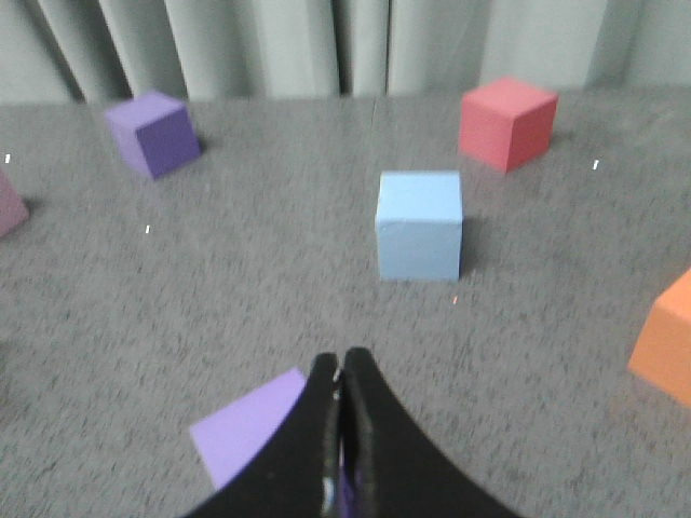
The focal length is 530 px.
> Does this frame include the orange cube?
yep
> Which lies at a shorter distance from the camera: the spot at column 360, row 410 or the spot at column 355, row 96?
the spot at column 360, row 410
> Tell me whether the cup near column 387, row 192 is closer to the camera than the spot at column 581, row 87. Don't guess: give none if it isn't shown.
none
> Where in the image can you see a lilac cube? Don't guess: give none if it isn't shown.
column 254, row 437
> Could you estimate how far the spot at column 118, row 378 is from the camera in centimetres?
36.2 cm
